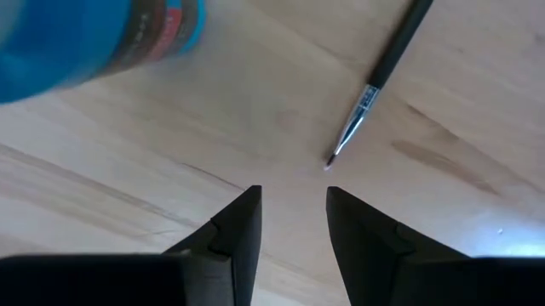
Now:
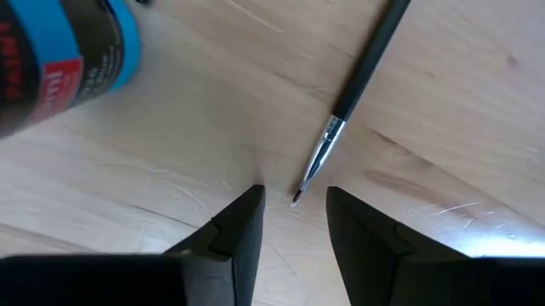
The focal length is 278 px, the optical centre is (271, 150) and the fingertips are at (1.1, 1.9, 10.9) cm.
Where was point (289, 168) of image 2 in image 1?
[323, 135]
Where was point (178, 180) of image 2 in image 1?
[228, 143]
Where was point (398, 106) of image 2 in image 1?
[428, 80]
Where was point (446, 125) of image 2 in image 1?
[473, 100]
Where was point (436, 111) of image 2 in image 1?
[463, 86]
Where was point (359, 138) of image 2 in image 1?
[391, 108]
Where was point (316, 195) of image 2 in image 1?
[348, 160]
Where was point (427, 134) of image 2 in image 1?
[454, 108]
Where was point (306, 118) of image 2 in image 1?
[342, 87]
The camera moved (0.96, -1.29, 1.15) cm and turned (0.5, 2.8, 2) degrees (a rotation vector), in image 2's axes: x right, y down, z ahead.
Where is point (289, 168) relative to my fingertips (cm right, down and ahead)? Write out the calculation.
Match in image 1: (323, 135)
Lens distortion: small
With the camera's turn undone = (323, 135) rotated by (-0.5, -2.8, -2) degrees = (309, 136)
Parallax in y = 136 − 168 = -32 px
Pixels from centre = 136 − 150 = -14 px
Depth = (focal length × move down − pixels from centre × move ahead) / parallax = (278 × (-1.29) − (-14) × 1.15) / (-32) = (-358.62 − (-16.1)) / (-32) = -342.52 / (-32) = 10.7 cm
Right of the camera = (x − centre x) × depth / focal length = (289 − 271) × 10.7 / 278 = 0.7 cm
Down from the camera = (y − centre y) × depth / focal length = (168 − 150) × 10.7 / 278 = 0.7 cm
Offset = (right, down, depth) − fingertips = (0.7, 0.7, 10.7) − (1.1, 1.9, 10.9) = (-0.4, -1.2, -0.2) cm
Is that point where the fingertips would close? maybe
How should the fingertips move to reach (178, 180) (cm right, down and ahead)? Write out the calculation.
Match in image 1: (228, 143)
Lens distortion: small
With the camera's turn undone = (228, 143) rotated by (-0.5, -2.8, -2) degrees = (214, 147)
Parallax in x = 214 − 178 = 36 px
Pixels from centre = 214 − 271 = -57 px
Depth = (focal length × move right − pixels from centre × move ahead) / parallax = (278 × 0.96 − (-57) × 1.15) / 36 = (266.88 − (-65.55)) / 36 = 332.43 / 36 = 9.2 cm
Right of the camera = (x − centre x) × depth / focal length = (178 − 271) × 9.2 / 278 = -3.1 cm
Down from the camera = (y − centre y) × depth / focal length = (180 − 150) × 9.2 / 278 = 1.0 cm
Offset = (right, down, depth) − fingertips = (-3.1, 1.0, 9.2) − (1.1, 1.9, 10.9) = (-4.2, -0.9, -1.7) cm
Is that point where the fingertips would close? maybe
